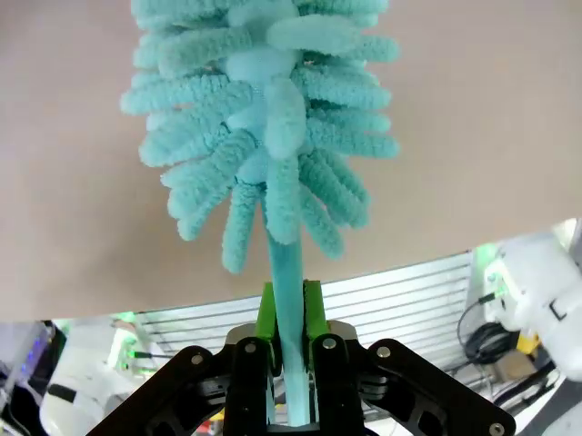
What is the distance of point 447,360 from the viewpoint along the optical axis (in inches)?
25.65

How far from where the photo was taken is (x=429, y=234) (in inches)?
11.40

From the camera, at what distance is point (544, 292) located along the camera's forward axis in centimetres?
37.0

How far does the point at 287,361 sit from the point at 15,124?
0.982ft

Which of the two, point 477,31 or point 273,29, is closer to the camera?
point 273,29

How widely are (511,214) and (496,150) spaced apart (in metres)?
0.08

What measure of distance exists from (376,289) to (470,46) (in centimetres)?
40.5

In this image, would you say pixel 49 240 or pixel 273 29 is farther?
pixel 49 240

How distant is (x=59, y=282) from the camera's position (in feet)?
1.03

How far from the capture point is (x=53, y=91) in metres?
0.20

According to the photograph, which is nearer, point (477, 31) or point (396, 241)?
point (477, 31)

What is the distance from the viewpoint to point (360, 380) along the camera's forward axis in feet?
0.34

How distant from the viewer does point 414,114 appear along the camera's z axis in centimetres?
22.9

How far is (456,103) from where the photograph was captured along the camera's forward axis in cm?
22.3

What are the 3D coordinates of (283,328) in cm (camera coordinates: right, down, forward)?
(-0.3, 3.9, 11.8)

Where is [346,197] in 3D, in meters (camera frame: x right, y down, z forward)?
(0.017, -0.008, 0.100)

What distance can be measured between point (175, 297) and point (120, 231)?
0.09 m
